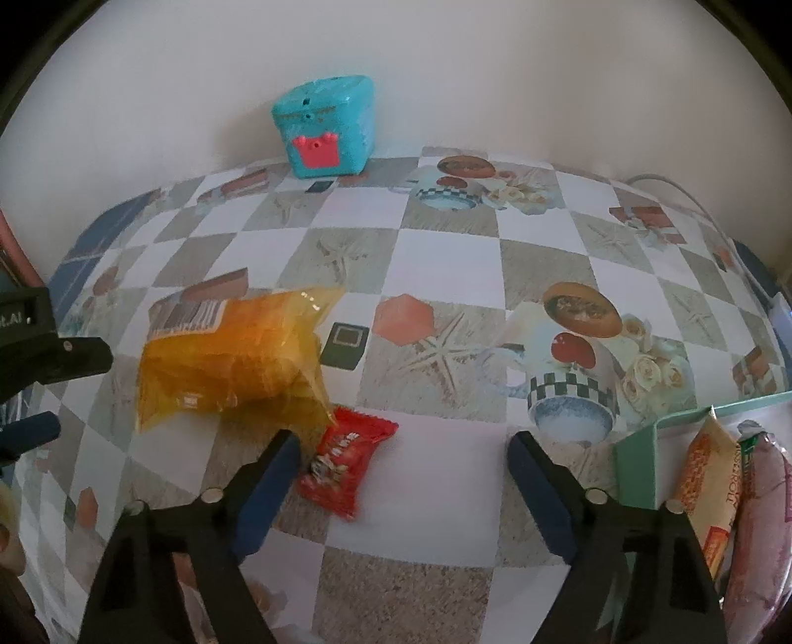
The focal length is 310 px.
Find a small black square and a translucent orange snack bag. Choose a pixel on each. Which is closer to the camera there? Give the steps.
Small black square: pixel (345, 345), depth ≈ 14.6 cm
Translucent orange snack bag: pixel (233, 357), depth ≈ 9.9 cm
Compare the depths: 9.9 < 14.6
Closer to the camera: translucent orange snack bag
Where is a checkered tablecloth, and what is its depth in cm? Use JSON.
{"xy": [446, 278], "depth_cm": 16.6}
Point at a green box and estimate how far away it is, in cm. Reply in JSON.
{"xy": [639, 461], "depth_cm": 8.8}
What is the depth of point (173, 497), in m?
0.105
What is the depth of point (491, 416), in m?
0.124
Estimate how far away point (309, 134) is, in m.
0.199
